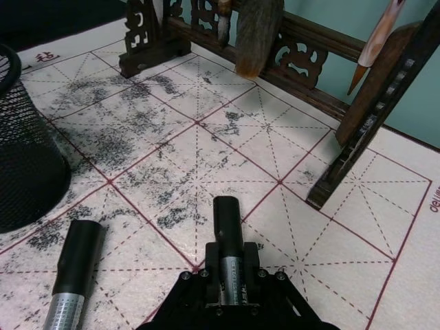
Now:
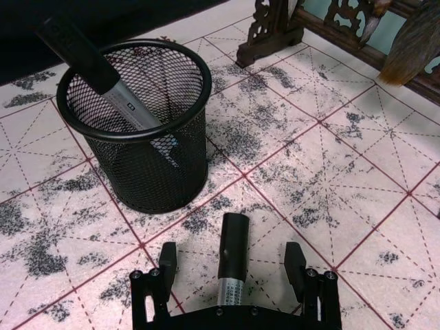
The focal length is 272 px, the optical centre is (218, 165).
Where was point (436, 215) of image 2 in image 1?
[305, 200]
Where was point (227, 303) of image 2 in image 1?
[52, 323]
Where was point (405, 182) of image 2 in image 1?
[277, 172]
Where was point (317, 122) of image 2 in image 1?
[195, 123]
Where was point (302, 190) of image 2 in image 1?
[171, 190]
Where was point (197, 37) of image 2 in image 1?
[84, 52]
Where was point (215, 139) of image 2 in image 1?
[84, 148]
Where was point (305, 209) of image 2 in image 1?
[172, 209]
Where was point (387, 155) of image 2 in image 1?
[261, 148]
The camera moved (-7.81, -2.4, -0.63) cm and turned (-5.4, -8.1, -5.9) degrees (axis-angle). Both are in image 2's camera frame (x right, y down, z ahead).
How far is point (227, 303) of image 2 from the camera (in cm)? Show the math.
Match in image 1: (52, 323)
Lens distortion: small
Corrected for the turn = (52, 323) rotated by (5.4, 8.1, 5.9) degrees = (95, 267)
Shift in x = 95 - 227 = -132 px
Pixels from centre = 95 - 218 = -123 px
Depth = (focal length * move right - pixels from centre * move ahead) / shift = (272 * (-7.81) - (-123) * (-0.63)) / (-132) = (-2124.32 - 77.49) / (-132) = -2201.81 / (-132) = 16.7 cm
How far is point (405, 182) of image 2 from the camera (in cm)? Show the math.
Match in image 1: (277, 172)
Lens distortion: small
Corrected for the turn = (277, 172) rotated by (5.4, 8.1, 5.9) degrees = (319, 154)
Shift in x = 319 - 405 = -86 px
Pixels from centre = 319 - 218 = 101 px
Depth = (focal length * move right - pixels from centre * move ahead) / shift = (272 * (-7.81) - 101 * (-0.63)) / (-86) = (-2124.32 - (-63.63)) / (-86) = -2060.69 / (-86) = 24.0 cm
